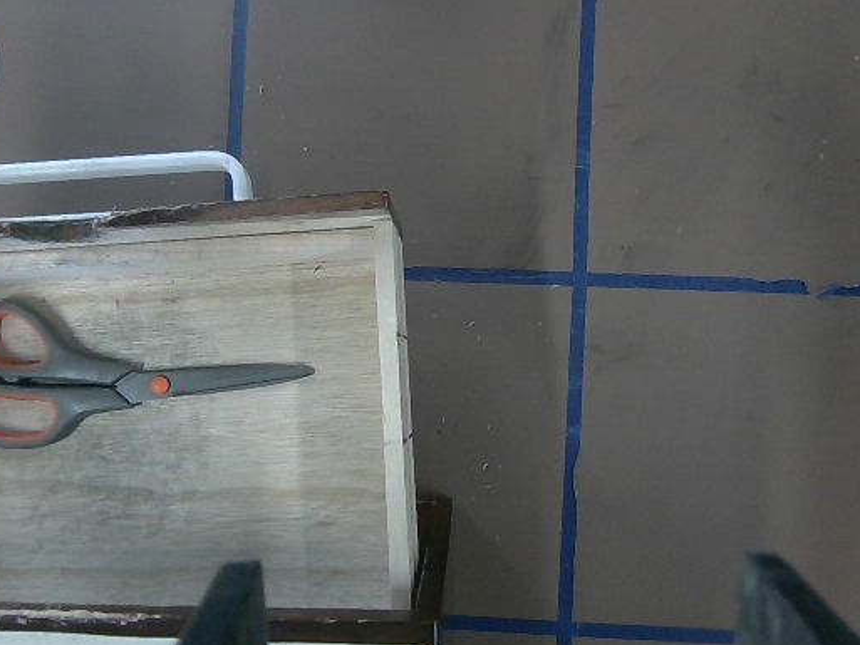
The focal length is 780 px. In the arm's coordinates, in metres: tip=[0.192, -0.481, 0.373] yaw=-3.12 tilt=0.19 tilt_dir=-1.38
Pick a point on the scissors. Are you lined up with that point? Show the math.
Scissors: at (56, 384)
Spot straight below the gripper: (479, 423)
Error right in the picture ≈ -0.229 m
Error up in the picture ≈ 0.036 m
Picture right, in the arm's axes = (cos(yaw), sin(yaw)) = (cos(-3.12), sin(-3.12)) = (-1.000, -0.022)
Picture up, in the arm's axes = (-sin(yaw), cos(yaw)) = (0.022, -1.000)
Move = error right × picture right + error up × picture up = -0.229 × (-1.000, -0.022) + 0.036 × (0.022, -1.000) = (0.230, -0.031) m
New position = tip + move = (0.192, -0.481) + (0.230, -0.031) = (0.422, -0.512) m
Distance to move = √(0.230² + (-0.031)²) = 0.232 m
Lined up (within 0.02 m)? 0.232 ≥ 0.02, so no
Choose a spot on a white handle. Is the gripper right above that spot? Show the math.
White handle: at (193, 159)
Spot straight below the gripper: (479, 423)
Error right in the picture ≈ -0.145 m
Error up in the picture ≈ 0.150 m
Picture right, in the arm's axes = (cos(yaw), sin(yaw)) = (cos(-3.12), sin(-3.12)) = (-1.000, -0.022)
Picture up, in the arm's axes = (-sin(yaw), cos(yaw)) = (0.022, -1.000)
Move = error right × picture right + error up × picture up = -0.145 × (-1.000, -0.022) + 0.150 × (0.022, -1.000) = (0.148, -0.147) m
New position = tip + move = (0.192, -0.481) + (0.148, -0.147) = (0.340, -0.628) m
Distance to move = √(0.148² + (-0.147)²) = 0.209 m
Lined up (within 0.02 m)? 0.209 ≥ 0.02, so no
